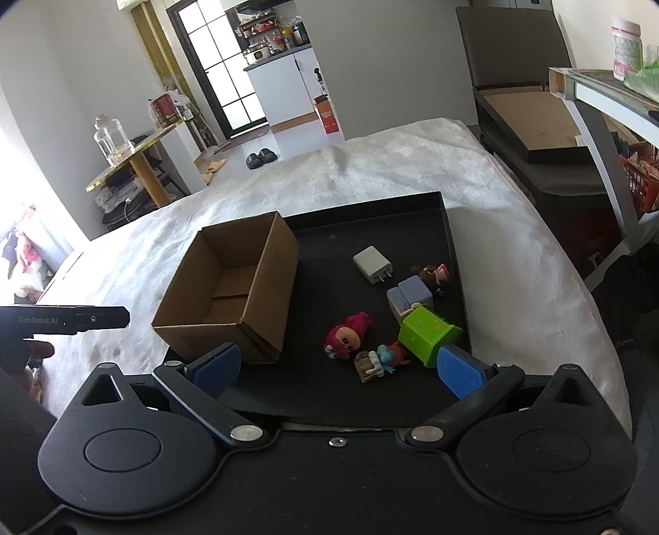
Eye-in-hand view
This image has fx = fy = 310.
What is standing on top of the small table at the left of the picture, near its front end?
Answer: It is a clear glass jar or bottle.
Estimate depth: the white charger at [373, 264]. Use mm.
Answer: 404 millimetres.
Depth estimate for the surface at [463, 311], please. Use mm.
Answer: 308 millimetres.
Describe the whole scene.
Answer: A black gripper with blue fingertips faces a surface covered in a white cloth, where a dark tray holds an open cardboard box and several small toys and other items. Behind it is a room with grey walls, a small table on the left, a dark chair on the right, and a glass-paned door at the back. A pair of dark shoes sits on the floor near the door.
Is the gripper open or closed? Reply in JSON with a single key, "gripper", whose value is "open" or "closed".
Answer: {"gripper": "open"}
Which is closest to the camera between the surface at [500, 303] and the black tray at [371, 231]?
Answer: The surface at [500, 303].
